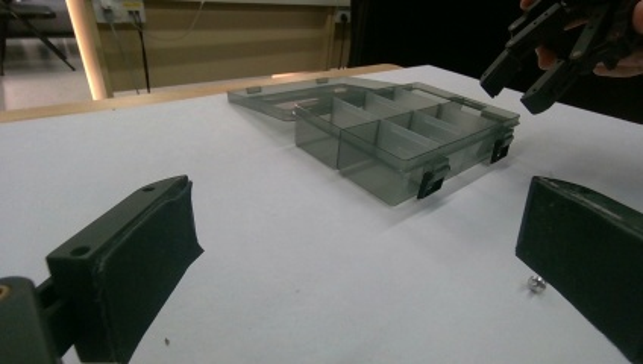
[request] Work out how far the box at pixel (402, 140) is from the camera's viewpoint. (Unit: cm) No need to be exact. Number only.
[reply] 28
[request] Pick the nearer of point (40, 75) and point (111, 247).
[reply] point (111, 247)
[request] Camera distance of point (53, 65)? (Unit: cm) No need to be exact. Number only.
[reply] 266
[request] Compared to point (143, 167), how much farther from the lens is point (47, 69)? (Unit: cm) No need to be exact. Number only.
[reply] 231
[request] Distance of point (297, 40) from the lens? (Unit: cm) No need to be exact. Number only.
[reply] 183
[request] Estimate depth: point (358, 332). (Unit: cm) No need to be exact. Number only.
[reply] 16
